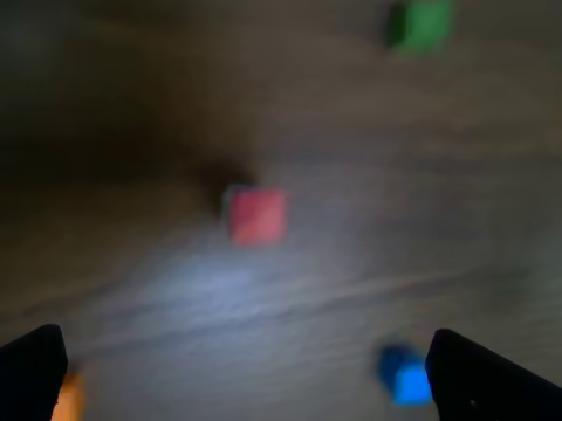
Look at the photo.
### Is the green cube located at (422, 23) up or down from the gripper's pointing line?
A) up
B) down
A

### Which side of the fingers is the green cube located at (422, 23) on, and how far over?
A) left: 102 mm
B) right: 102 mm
B

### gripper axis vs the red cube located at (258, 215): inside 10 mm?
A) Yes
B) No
B

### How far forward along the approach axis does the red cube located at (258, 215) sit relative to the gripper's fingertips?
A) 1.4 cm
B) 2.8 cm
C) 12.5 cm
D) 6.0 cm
C

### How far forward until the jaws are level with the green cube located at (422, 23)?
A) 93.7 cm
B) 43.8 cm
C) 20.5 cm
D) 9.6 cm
C

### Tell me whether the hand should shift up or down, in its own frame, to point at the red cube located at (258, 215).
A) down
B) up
A

